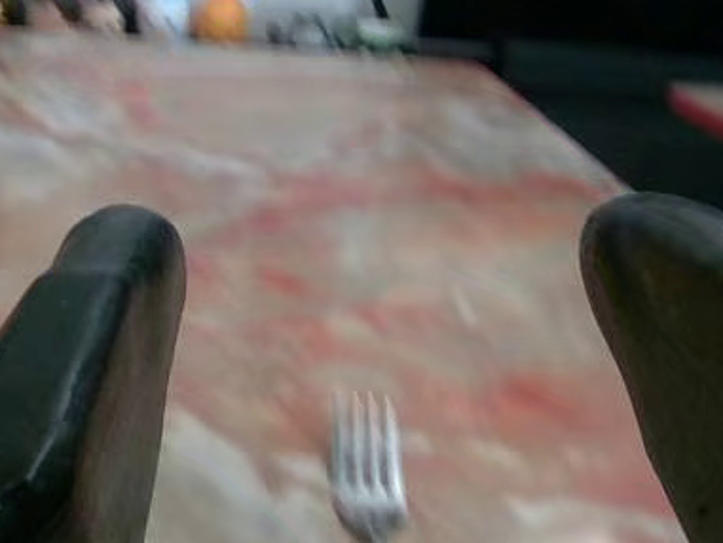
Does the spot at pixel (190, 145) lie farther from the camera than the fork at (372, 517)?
Yes.
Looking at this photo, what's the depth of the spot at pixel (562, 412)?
Roughly 30.6 cm.
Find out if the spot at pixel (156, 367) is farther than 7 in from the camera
No.
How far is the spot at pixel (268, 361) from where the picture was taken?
Estimated at 30.6 cm.
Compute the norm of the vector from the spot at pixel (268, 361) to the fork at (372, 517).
Estimated: 8.6 cm.
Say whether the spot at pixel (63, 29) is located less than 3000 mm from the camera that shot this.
Yes.
